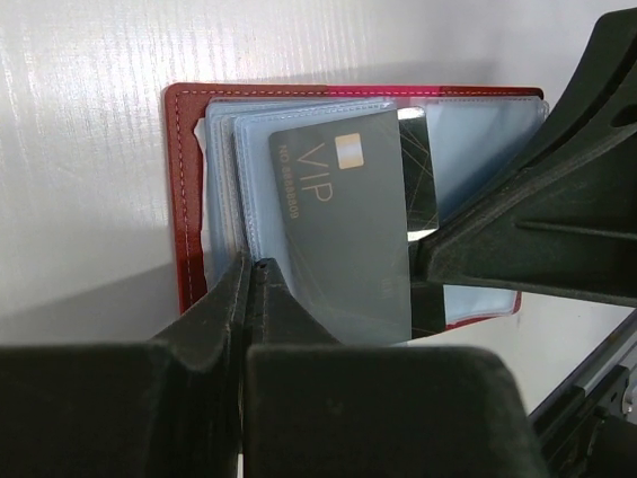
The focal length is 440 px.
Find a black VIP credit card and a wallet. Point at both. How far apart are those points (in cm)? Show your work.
Black VIP credit card: at (337, 168), depth ~ 14.8 cm
Wallet: at (187, 100), depth ~ 14.1 cm
Offset across the image ~ 5.3 cm
Depth offset = 14.8 - 14.1 = 0.7 cm
Distance = sqrt(offset across the image**2 + depth offset**2) = sqrt(5.3**2 + 0.7**2) = 5.3 cm
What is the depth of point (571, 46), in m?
0.310
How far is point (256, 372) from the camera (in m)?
0.032
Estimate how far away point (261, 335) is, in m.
0.082
